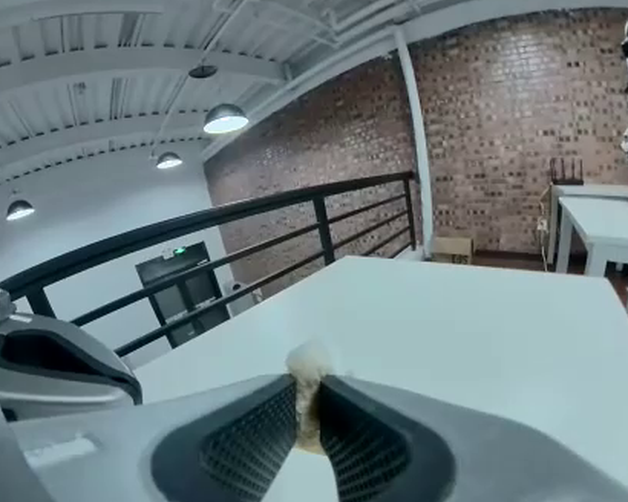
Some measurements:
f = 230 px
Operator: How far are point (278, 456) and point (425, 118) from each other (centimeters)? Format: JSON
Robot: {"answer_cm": 281.5}
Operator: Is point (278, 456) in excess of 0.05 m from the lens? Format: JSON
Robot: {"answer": true}
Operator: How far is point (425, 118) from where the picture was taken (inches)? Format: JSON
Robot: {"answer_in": 84.4}
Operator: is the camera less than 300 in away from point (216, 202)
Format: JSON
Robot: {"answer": true}
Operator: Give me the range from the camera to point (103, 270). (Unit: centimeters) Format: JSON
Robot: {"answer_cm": 394.8}
